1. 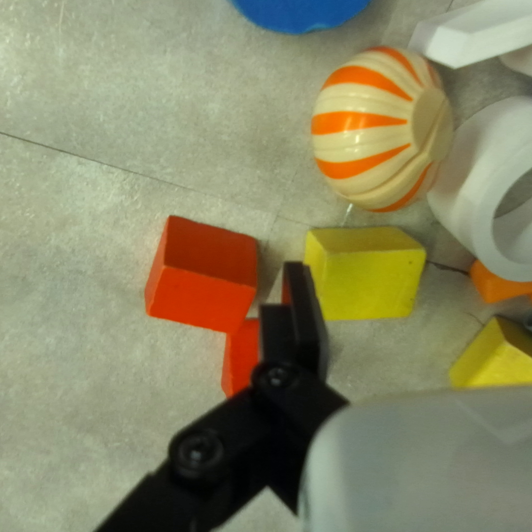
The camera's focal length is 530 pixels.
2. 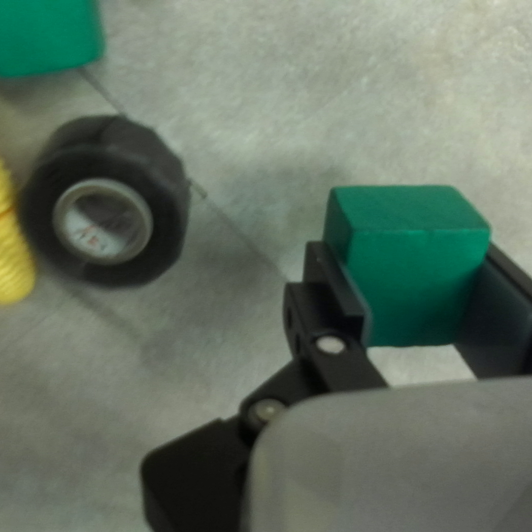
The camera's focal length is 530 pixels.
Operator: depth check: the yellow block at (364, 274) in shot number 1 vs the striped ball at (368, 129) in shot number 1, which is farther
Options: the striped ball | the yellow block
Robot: the yellow block
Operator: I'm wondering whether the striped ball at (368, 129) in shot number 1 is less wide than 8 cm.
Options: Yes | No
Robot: Yes
